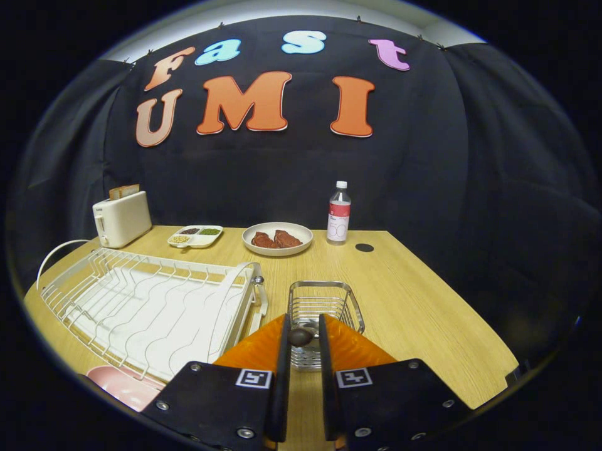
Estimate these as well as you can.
How much distance separates the camera from the white dish rack at (146, 307)? Tell me briefly. Answer: About 24.1 cm from the camera.
Range to the wooden table at (429, 314)? Tell me briefly. Answer: Maybe 26.6 cm.
How far is point (389, 113) away from the wooden table at (429, 314)? Tell me briefly. Answer: Roughly 72.0 cm.
Ranking point (262, 226) and point (424, 238) by distance from the camera, which comes out farther? Tell me briefly. Answer: Point (424, 238) is deeper.
Estimate the camera's range to point (265, 247). Tell me briefly. Answer: That's 48.9 cm.
Verify: point (184, 240) has smaller depth from the camera than point (409, 220). Answer: Yes.
How far away does point (389, 113) sit from the point where this was shot? Tell me briefly. Answer: Depth: 58.8 cm.
Find the distance between point (437, 186) and the camera. Tell me briefly. Answer: 66.0 cm, roughly.
